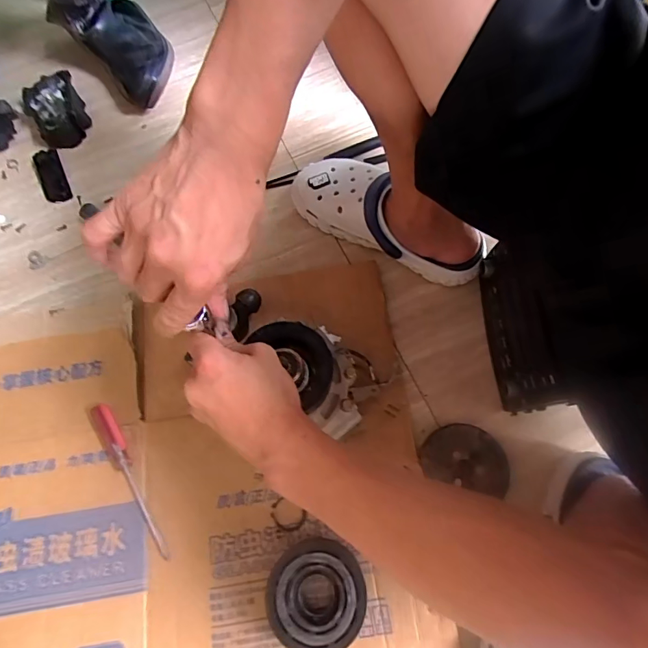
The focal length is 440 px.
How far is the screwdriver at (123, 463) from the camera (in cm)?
50.9
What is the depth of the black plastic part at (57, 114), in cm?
71.7
